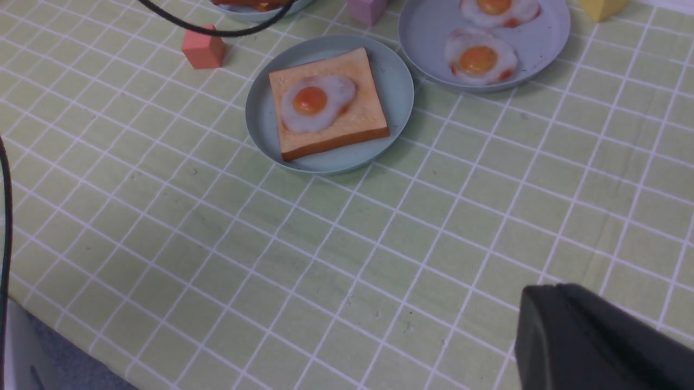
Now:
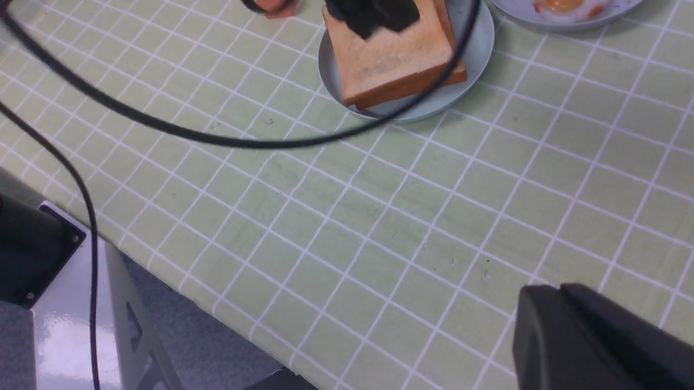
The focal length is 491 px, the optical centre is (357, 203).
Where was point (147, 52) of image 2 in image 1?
[67, 99]
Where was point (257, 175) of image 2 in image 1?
[178, 227]
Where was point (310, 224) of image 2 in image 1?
[233, 278]
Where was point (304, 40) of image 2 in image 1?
[232, 91]
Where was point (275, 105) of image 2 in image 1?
[200, 155]
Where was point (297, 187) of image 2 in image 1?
[220, 240]
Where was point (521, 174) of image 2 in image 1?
[441, 226]
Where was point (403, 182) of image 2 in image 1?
[328, 234]
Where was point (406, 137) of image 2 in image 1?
[332, 189]
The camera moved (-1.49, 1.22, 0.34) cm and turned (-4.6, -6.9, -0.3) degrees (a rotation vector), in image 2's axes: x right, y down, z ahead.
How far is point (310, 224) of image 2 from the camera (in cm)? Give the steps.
In image 1: (233, 278)
Lens distortion: small
With the camera's turn undone = (233, 278) rotated by (4.6, 6.9, 0.3) degrees = (295, 236)
Parallax in x = 295 - 310 = -15 px
Pixels from centre = 295 - 357 = -62 px
Depth = (focal length * move right - pixels from centre * move ahead) / parallax = (491 * (-1.49) - (-62) * 0.34) / (-15) = (-731.59 - (-21.08)) / (-15) = -710.51 / (-15) = 47.4 cm
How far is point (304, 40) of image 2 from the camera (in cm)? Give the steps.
In image 1: (232, 91)
Lens distortion: small
With the camera's turn undone = (232, 91) rotated by (4.6, 6.9, 0.3) degrees = (292, 51)
Parallax in x = 292 - 304 = -12 px
Pixels from centre = 292 - 357 = -65 px
Depth = (focal length * move right - pixels from centre * move ahead) / parallax = (491 * (-1.49) - (-65) * 0.34) / (-12) = (-731.59 - (-22.1)) / (-12) = -709.49 / (-12) = 59.1 cm
